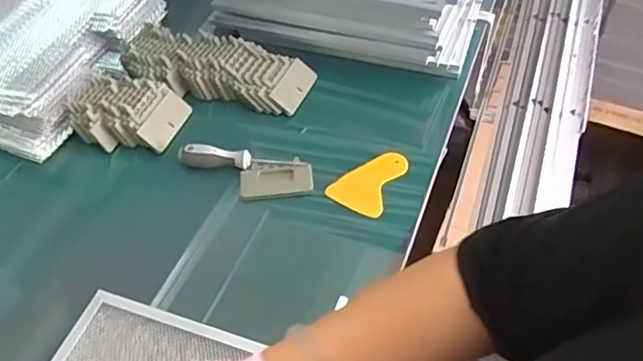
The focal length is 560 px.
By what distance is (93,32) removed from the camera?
0.753 metres

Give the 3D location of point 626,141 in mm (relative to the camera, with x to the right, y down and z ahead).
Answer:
(634, -81, 1159)

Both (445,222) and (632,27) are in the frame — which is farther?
(632,27)

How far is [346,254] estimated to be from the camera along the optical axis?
107.9 cm

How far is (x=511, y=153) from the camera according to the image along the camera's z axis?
0.979 metres

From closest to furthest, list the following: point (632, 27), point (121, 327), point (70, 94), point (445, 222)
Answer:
point (121, 327) → point (70, 94) → point (445, 222) → point (632, 27)

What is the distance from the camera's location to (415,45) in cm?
73.1

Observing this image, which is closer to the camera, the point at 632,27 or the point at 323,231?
the point at 323,231

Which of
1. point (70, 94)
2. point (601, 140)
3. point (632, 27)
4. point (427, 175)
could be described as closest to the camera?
point (70, 94)

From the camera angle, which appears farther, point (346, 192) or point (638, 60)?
point (638, 60)

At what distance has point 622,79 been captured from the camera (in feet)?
5.085

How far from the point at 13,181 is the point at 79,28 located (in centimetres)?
21.8

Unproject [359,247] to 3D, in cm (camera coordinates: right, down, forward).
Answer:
(7.3, 13.0, 107.5)

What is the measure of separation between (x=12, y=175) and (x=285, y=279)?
0.526 meters

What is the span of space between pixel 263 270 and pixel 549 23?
0.736 metres

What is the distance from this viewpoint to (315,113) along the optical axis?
86.1cm

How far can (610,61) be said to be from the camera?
59.29 inches

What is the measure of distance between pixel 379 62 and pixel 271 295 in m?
0.517

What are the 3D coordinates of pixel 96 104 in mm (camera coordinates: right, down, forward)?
(-285, -97, 706)

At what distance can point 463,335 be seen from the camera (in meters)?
0.425

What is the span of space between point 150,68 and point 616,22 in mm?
1221

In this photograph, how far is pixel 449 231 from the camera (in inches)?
40.69

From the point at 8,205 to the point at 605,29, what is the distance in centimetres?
140.3
